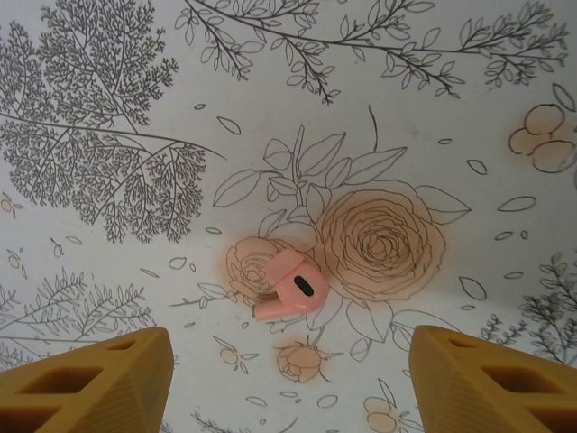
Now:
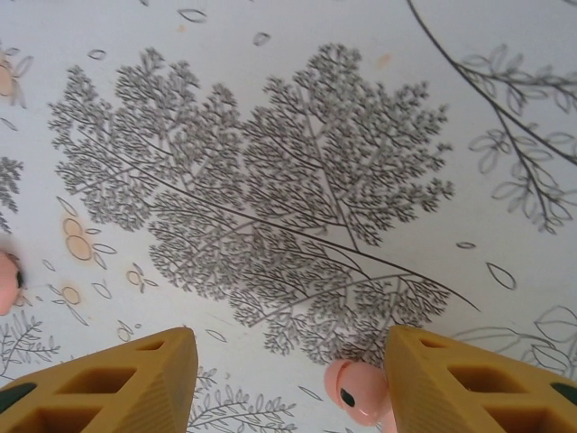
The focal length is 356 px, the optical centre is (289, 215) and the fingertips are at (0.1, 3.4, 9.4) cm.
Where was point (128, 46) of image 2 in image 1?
out of view
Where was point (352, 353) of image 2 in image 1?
[163, 225]
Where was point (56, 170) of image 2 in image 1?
out of view
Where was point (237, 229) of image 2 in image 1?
[59, 139]
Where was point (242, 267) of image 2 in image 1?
[72, 171]
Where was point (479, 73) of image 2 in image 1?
out of view
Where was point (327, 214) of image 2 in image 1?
[109, 108]
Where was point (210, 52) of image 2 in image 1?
out of view
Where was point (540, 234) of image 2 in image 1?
[239, 82]
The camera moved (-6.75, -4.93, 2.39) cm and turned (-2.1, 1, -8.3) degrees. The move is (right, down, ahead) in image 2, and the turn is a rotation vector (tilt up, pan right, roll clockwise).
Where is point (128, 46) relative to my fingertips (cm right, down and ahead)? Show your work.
In image 1: out of view, so can't triangulate
Depth by eye: about 9.7 cm
Right of the camera = (x - centre x) * depth / focal length = (128 - 289) * 9.7 / 356 = -4.4 cm
Down from the camera = (y - centre y) * depth / focal length = (46 - 215) * 9.7 / 356 = -4.6 cm
Offset = (right, down, depth) - fingertips = (-4.4, -4.6, 9.7) - (0.1, 3.4, 9.4) = (-4.5, -8.0, 0.3) cm
Would closing now pinch that exact spot? no
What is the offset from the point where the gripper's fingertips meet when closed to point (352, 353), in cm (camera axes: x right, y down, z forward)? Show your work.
In image 1: (163, 225)
Lens distortion: small
Corrected for the turn = (163, 225) rotated by (2.1, -1, 8.3) degrees = (157, 193)
Shift in x = 157 - 352 = -195 px
Pixels from centre = 157 - 289 = -132 px
Depth = (focal length * move right - pixels from centre * move ahead) / shift = (356 * (-6.75) - (-132) * 2.39) / (-195) = (-2403 - (-315.48)) / (-195) = -2087.52 / (-195) = 10.7 cm
Right of the camera = (x - centre x) * depth / focal length = (352 - 289) * 10.7 / 356 = 1.9 cm
Down from the camera = (y - centre y) * depth / focal length = (353 - 215) * 10.7 / 356 = 4.1 cm
Offset = (right, down, depth) - fingertips = (1.9, 4.1, 10.7) - (0.1, 3.4, 9.4) = (1.8, 0.7, 1.3) cm
Would closing now pinch that exact spot? maybe
